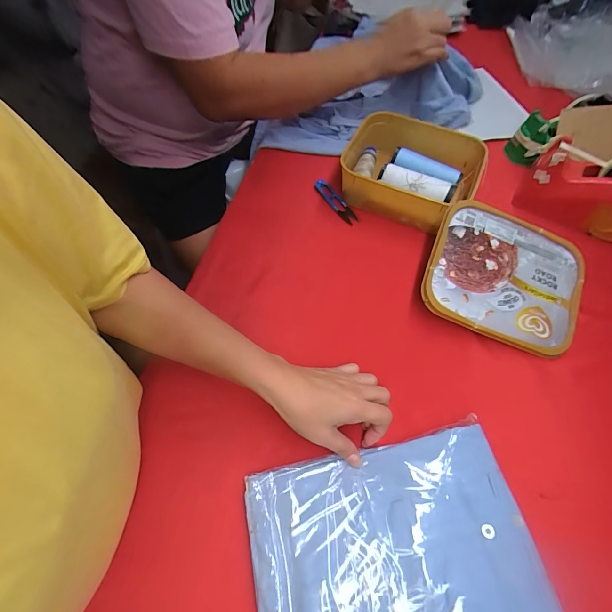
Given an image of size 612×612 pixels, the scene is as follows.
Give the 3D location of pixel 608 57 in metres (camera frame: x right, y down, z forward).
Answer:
(0.703, -0.576, 0.767)

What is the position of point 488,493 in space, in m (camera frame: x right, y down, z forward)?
(0.171, 0.175, 0.310)

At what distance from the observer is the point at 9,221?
0.188m

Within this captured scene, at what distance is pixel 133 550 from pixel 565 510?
422 mm

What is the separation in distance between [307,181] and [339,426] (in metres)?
0.395

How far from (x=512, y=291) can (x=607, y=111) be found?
356 mm

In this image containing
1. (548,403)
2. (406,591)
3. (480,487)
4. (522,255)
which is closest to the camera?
(406,591)

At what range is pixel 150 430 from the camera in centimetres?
35.3

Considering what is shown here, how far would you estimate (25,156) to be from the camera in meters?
0.201

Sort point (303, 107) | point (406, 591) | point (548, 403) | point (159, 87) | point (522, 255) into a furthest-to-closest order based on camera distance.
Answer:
1. point (159, 87)
2. point (303, 107)
3. point (522, 255)
4. point (548, 403)
5. point (406, 591)

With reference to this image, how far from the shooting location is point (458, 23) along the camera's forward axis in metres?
0.804

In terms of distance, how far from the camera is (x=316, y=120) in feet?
1.945

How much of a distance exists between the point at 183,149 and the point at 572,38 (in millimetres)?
900

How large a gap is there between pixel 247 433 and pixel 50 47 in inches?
66.45

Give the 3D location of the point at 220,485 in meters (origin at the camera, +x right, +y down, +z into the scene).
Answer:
(-0.087, 0.184, 0.338)

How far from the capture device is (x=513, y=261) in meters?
0.426

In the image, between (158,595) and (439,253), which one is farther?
(439,253)

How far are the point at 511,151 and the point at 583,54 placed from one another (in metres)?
0.469

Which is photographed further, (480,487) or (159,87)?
(159,87)

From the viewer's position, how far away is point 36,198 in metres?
0.207

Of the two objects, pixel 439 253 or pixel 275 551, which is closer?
pixel 275 551

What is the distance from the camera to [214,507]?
0.331 meters

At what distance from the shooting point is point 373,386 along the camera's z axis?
1.162 ft
